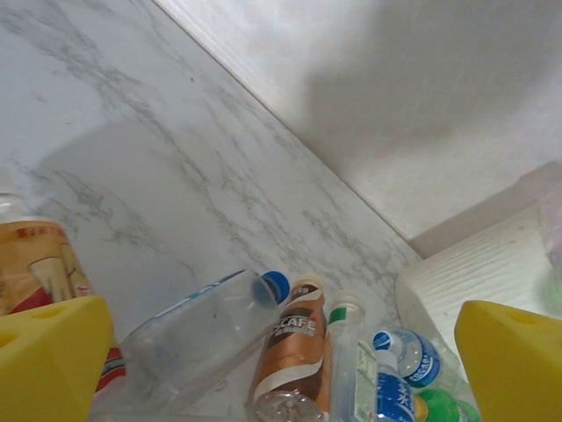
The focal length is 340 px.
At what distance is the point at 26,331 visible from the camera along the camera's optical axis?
7.2cm

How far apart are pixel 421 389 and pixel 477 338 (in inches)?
16.26

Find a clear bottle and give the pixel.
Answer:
[201, 330]

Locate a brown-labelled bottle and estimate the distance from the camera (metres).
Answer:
[285, 365], 0.257 metres

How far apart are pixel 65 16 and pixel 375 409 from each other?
46.5cm

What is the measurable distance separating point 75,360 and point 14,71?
0.279 m

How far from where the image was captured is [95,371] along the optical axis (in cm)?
8.9

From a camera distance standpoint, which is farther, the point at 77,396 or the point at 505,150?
the point at 505,150

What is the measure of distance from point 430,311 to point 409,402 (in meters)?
0.224

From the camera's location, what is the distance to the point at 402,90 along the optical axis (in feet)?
1.762

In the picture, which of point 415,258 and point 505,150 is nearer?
point 505,150

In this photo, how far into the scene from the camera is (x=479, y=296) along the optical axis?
48.7 centimetres

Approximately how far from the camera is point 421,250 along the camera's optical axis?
2.639ft

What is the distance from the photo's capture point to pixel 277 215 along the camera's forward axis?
43.7 cm

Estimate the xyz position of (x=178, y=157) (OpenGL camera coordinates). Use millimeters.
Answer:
(-104, 53, -354)

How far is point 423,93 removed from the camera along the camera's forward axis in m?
0.538

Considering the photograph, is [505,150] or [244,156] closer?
[244,156]

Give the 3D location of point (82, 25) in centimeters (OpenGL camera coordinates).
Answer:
(-19.9, 18.5, -34.3)

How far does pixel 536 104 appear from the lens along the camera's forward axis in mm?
537
